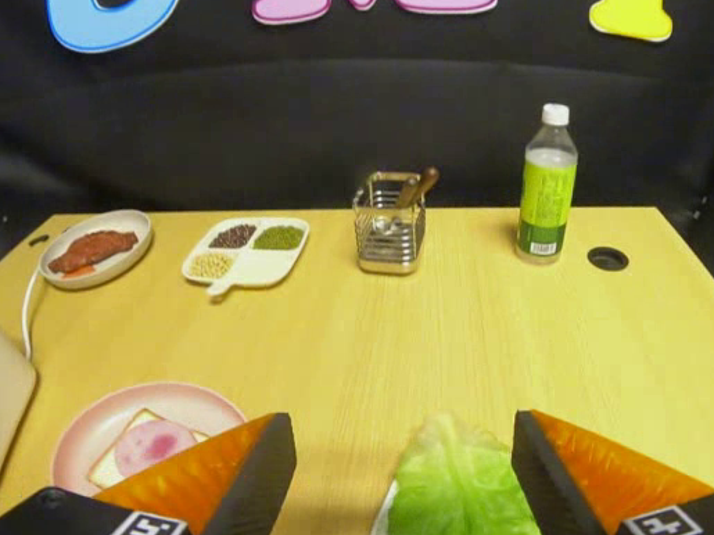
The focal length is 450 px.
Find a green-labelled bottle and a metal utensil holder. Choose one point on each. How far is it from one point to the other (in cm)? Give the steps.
Green-labelled bottle: at (545, 186), depth: about 49.4 cm
Metal utensil holder: at (390, 223), depth: about 52.7 cm
Difference in the image plane: about 18.2 cm
Depth difference = 52.7 - 49.4 = 3.3 cm
Straight-line distance = sqrt(difference in the image plane^2 + depth difference^2) = sqrt(18.2^2 + 3.3^2) = 18.5 cm
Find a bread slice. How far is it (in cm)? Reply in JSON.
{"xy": [117, 463], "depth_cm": 26.7}
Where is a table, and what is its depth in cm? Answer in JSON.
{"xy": [413, 331], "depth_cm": 46.0}
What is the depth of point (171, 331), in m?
0.462
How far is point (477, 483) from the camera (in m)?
0.264
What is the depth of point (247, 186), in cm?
75.1
